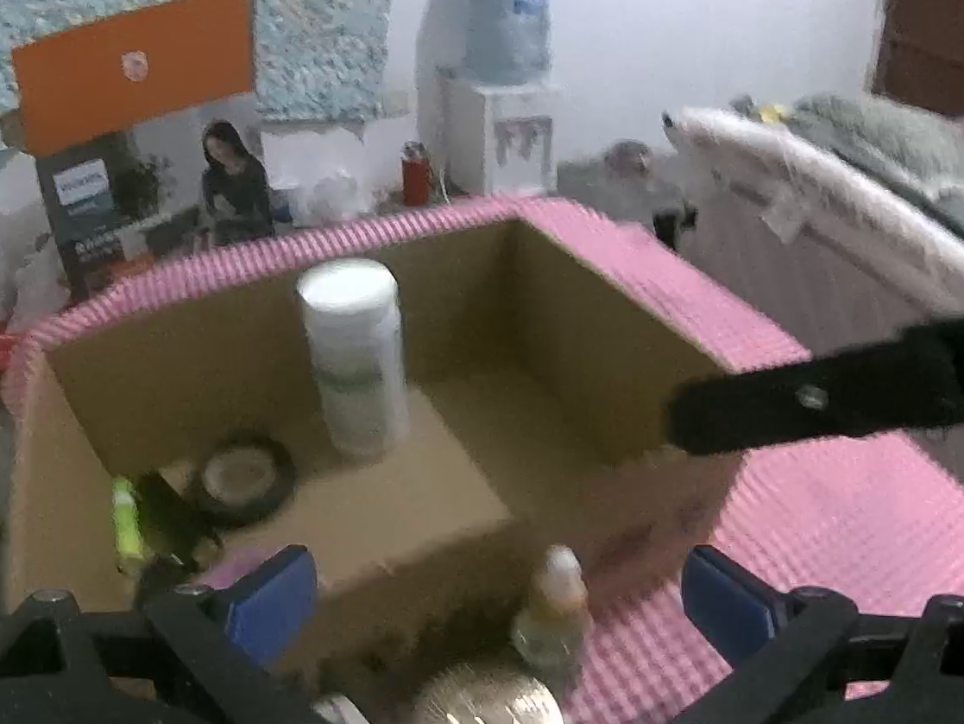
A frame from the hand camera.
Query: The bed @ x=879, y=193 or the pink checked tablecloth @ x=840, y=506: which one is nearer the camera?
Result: pink checked tablecloth
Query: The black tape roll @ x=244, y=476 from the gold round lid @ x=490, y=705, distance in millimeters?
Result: 217
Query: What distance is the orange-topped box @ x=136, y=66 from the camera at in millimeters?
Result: 884
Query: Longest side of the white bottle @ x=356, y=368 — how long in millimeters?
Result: 116
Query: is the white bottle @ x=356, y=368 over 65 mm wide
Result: no
